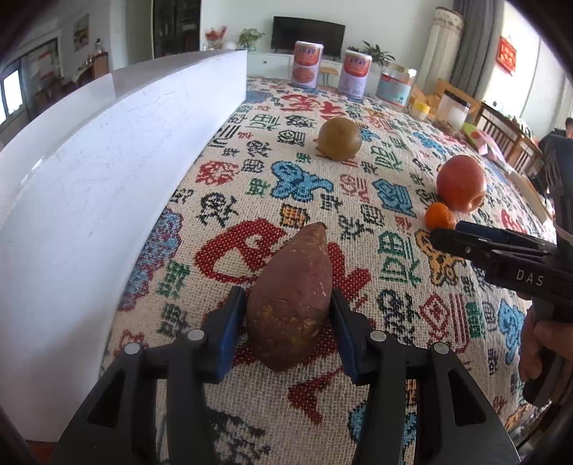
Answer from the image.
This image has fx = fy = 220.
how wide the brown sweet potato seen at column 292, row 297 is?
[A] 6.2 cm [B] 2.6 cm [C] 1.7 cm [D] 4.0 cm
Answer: D
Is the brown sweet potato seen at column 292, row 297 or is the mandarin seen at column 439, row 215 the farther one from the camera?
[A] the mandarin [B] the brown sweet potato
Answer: A
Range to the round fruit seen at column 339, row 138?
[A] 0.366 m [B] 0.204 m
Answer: B
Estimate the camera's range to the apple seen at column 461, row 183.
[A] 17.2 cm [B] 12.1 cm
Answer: A
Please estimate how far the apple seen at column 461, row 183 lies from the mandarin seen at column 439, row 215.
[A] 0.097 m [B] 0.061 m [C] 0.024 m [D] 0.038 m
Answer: B
